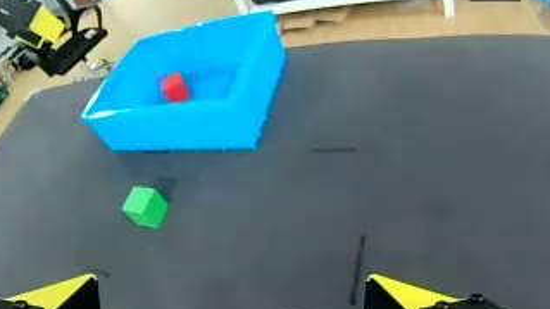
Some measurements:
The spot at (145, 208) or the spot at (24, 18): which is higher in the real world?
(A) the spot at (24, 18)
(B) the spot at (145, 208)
A

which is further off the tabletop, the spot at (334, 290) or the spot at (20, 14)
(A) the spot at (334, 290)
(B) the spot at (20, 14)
B

